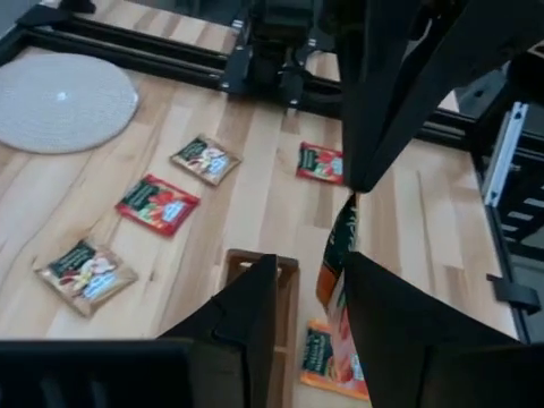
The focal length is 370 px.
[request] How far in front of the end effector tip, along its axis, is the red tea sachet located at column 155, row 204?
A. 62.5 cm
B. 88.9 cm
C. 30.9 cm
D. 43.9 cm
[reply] C
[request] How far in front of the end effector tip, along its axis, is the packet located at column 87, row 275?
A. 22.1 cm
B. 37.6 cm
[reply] A
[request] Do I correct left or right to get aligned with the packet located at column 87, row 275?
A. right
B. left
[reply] B
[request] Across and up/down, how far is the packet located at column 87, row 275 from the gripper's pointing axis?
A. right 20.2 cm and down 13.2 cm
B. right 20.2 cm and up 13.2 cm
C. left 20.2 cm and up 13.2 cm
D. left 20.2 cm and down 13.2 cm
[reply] D
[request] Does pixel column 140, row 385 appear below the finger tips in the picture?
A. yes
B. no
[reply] A
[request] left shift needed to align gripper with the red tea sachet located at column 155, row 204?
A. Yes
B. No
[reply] A
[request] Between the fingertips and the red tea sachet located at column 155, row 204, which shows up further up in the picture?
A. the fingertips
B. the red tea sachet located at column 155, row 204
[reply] B
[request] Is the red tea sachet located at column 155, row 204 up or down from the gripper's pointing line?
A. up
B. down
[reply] B
